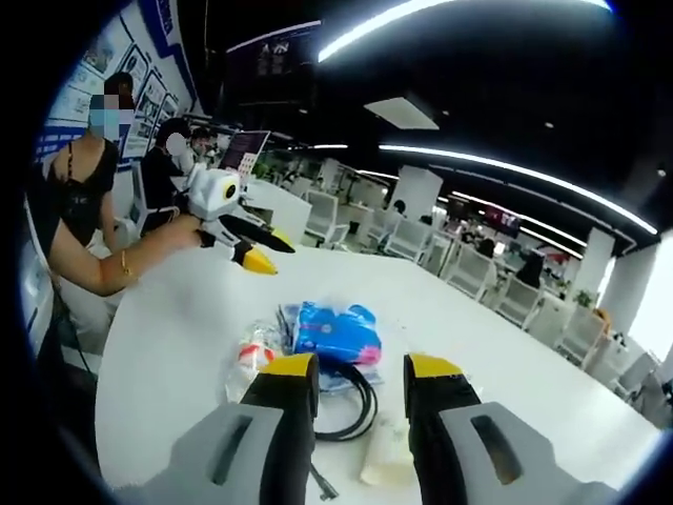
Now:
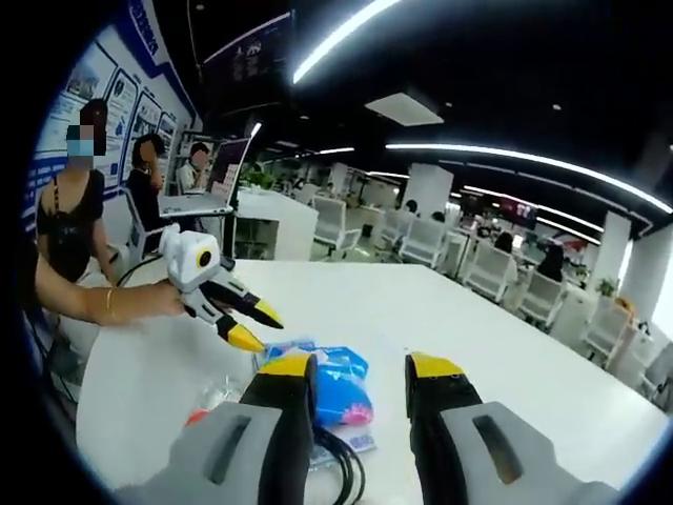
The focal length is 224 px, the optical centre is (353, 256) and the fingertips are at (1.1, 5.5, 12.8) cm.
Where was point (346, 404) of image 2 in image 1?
[360, 344]
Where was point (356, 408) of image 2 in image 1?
[367, 349]
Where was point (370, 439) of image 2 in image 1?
[378, 376]
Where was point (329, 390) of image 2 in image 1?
[348, 332]
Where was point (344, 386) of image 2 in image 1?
[359, 329]
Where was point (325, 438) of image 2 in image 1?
[346, 368]
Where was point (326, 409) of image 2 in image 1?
[343, 348]
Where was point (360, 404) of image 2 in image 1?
[371, 346]
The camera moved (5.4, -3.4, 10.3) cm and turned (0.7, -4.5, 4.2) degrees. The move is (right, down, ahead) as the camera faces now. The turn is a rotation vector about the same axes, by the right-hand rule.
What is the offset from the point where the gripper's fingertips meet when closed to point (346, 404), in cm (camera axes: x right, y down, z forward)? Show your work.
In image 1: (360, 344)
Lens distortion: too large to triangulate
Estimated depth ≈ 20.7 cm
Right of the camera ≈ -0.8 cm
Down from the camera ≈ 16.3 cm
Offset = (right, down, depth) − fingertips = (-0.8, 16.3, 20.7) − (1.1, 5.5, 12.8) = (-1.9, 10.8, 7.9) cm
If I closed now, would that point be between the fingertips? no
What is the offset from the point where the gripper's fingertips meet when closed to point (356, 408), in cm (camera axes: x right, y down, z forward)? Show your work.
In image 1: (367, 349)
Lens distortion: too large to triangulate
Estimated depth ≈ 20.6 cm
Right of the camera ≈ 0.3 cm
Down from the camera ≈ 16.8 cm
Offset = (right, down, depth) − fingertips = (0.3, 16.8, 20.6) − (1.1, 5.5, 12.8) = (-0.8, 11.3, 7.8) cm
If I closed now, would that point be between the fingertips? no
